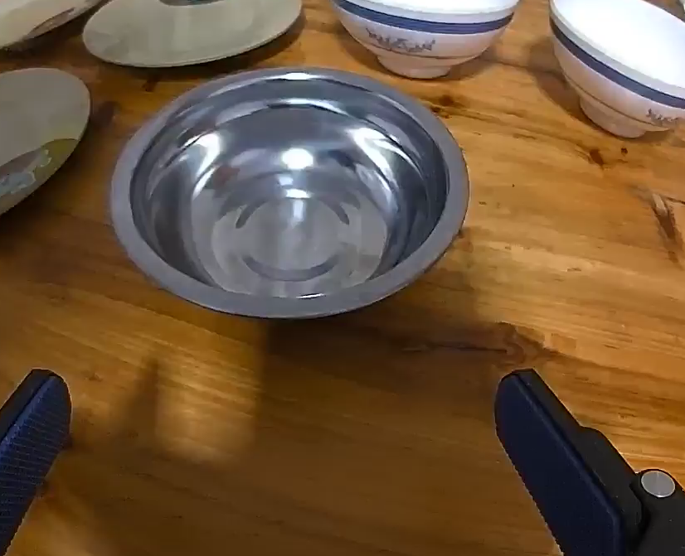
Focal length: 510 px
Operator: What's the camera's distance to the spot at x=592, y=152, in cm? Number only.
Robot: 25.1
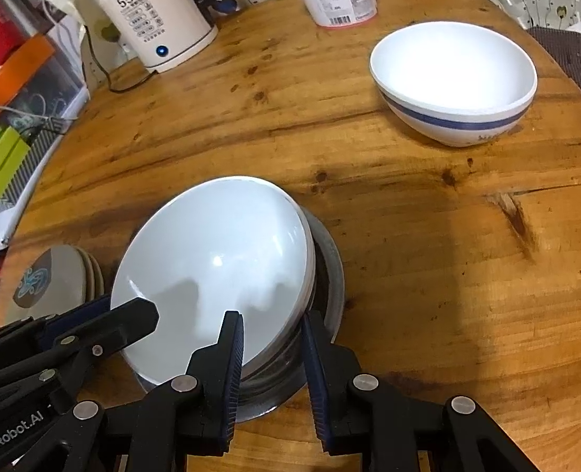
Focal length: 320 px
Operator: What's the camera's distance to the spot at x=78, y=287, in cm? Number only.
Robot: 21.5
